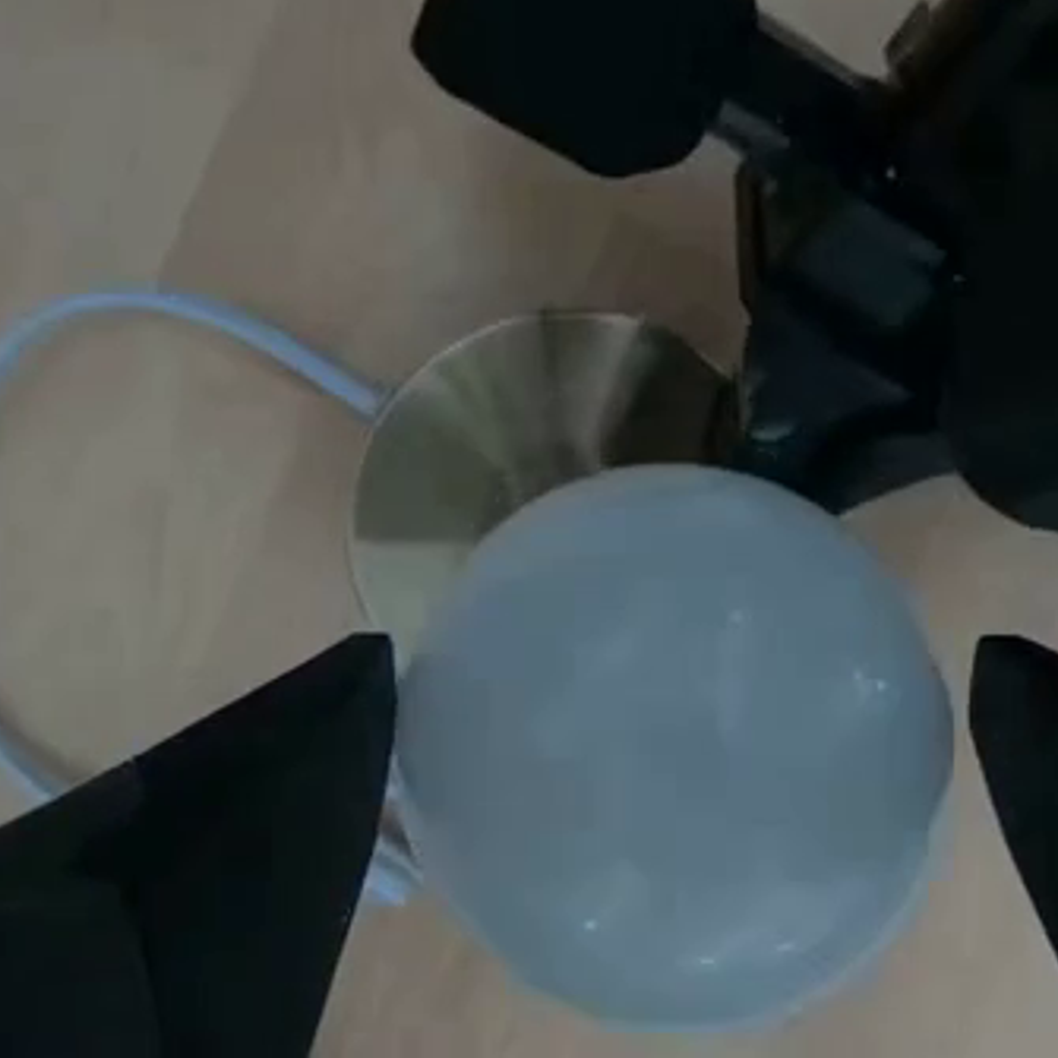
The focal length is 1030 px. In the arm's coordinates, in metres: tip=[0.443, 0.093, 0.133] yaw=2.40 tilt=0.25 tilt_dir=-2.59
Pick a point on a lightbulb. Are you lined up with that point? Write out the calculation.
Lightbulb: at (677, 724)
Where the gripper would land: (681, 670)
Offset right in the picture ≈ -0.002 m
Offset up in the picture ≈ -0.002 m
Picture right, in the arm's axes = (cos(yaw), sin(yaw)) = (cos(2.40), sin(2.40)) = (-0.737, 0.675)
Picture up, in the arm's axes = (-sin(yaw), cos(yaw)) = (-0.675, -0.737)
Move = offset right × picture right + offset up × picture up = -0.002 × (-0.737, 0.675) + (-0.002) × (-0.675, -0.737) = (0.003, 0.000) m
Target = tip + move = (0.443, 0.093) + (0.003, 0.000) = (0.446, 0.093) m
Length of the move = √(0.003² + 0.000²) = 0.003 m
Lined up (within 0.02 m)? 0.003 < 0.02, so yes
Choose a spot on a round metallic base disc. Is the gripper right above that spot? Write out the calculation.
Round metallic base disc: at (563, 396)
Where the gripper would land: (681, 670)
Offset right in the picture ≈ -0.006 m
Offset up in the picture ≈ 0.026 m
Picture right, in the arm's axes = (cos(yaw), sin(yaw)) = (cos(2.40), sin(2.40)) = (-0.737, 0.675)
Picture up, in the arm's axes = (-sin(yaw), cos(yaw)) = (-0.675, -0.737)
Move = offset right × picture right + offset up × picture up = -0.006 × (-0.737, 0.675) + 0.026 × (-0.675, -0.737) = (-0.013, -0.023) m
Target = tip + move = (0.443, 0.093) + (-0.013, -0.023) = (0.430, 0.070) m
Length of the move = √((-0.013)² + (-0.023)²) = 0.026 m
Lined up (within 0.02 m)? 0.026 ≥ 0.02, so no
